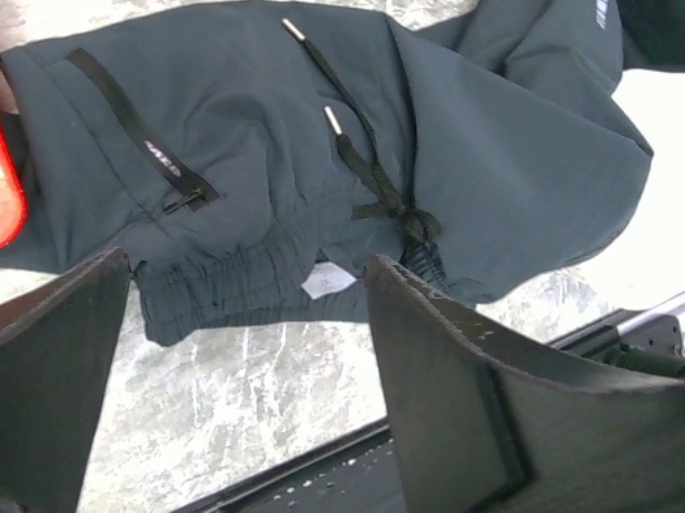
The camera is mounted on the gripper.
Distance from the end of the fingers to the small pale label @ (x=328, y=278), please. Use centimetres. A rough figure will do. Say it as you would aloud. Twenty centimetres.
